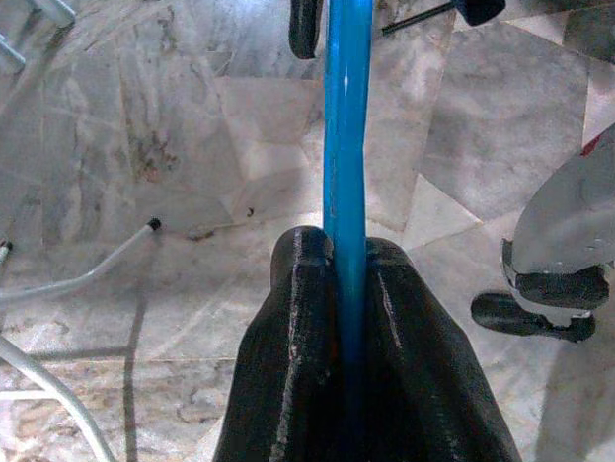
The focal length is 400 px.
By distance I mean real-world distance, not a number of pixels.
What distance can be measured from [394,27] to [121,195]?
829mm

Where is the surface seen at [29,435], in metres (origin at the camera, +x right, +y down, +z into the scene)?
(-0.593, 0.437, 0.871)

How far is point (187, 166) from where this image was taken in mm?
1036

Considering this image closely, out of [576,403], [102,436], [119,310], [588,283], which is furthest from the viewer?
[119,310]

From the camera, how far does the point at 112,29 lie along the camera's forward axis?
4.537ft

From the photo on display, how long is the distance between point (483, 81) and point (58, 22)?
1466 mm

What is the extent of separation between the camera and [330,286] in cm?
7.1

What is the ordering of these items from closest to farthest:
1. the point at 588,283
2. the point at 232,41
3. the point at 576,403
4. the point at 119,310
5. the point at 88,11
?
the point at 588,283, the point at 576,403, the point at 119,310, the point at 232,41, the point at 88,11

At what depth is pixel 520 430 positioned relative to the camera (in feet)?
2.084

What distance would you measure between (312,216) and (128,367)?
50.7 cm

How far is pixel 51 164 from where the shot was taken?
119.0 centimetres

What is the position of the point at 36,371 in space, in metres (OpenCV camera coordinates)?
(-0.454, 0.236, 0.681)

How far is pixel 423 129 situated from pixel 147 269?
0.708 m

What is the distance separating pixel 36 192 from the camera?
116.2 cm

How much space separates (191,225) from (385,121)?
51.6 cm

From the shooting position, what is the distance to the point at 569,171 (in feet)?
0.994

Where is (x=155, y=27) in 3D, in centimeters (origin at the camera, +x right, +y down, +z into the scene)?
(-49.3, -66.3, 131.4)

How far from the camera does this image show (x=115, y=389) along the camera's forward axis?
0.853 meters

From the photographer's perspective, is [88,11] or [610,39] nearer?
[610,39]

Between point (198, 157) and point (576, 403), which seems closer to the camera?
point (576, 403)

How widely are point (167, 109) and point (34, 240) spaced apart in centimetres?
50.3

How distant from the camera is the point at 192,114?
1107mm

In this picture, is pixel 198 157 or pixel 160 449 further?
pixel 198 157
